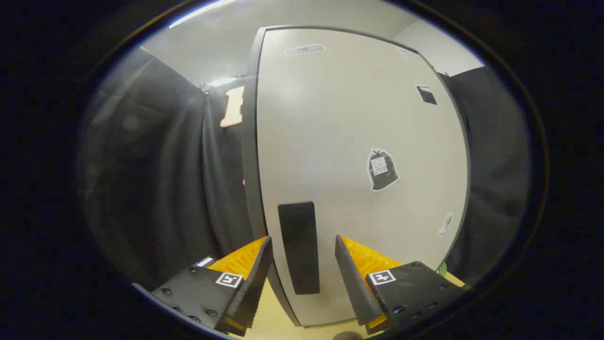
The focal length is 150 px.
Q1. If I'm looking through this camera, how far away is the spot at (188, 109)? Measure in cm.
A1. 56.9

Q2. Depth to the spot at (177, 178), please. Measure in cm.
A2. 52.5

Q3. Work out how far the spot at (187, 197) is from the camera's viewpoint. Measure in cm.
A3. 57.0

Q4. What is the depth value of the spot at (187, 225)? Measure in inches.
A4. 20.9

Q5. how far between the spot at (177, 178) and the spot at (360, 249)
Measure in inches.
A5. 30.0

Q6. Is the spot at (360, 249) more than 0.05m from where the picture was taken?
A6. yep

